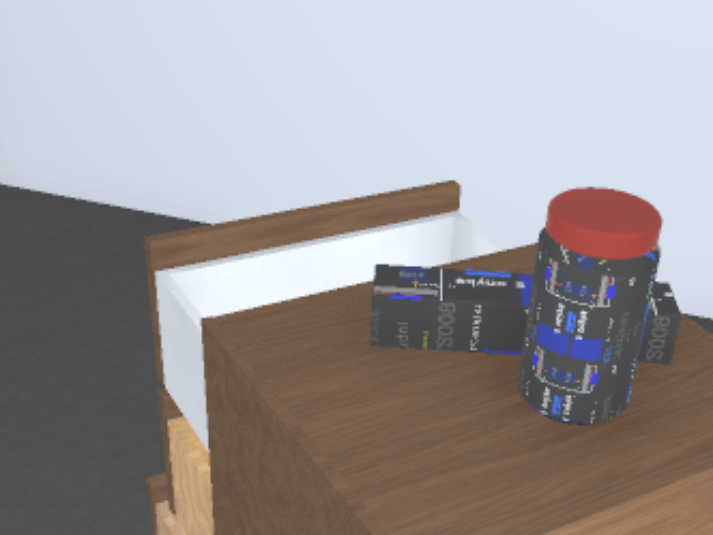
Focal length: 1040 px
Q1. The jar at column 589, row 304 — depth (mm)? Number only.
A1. 535

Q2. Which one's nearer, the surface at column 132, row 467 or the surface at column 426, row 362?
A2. surface at column 426, row 362

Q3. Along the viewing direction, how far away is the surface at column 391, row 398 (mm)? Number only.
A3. 596

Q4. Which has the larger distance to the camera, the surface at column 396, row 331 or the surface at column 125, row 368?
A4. surface at column 125, row 368

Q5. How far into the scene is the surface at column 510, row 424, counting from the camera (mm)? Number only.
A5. 577

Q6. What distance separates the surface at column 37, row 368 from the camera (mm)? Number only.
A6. 2848

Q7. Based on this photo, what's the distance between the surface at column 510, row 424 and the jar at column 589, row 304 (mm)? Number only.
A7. 88

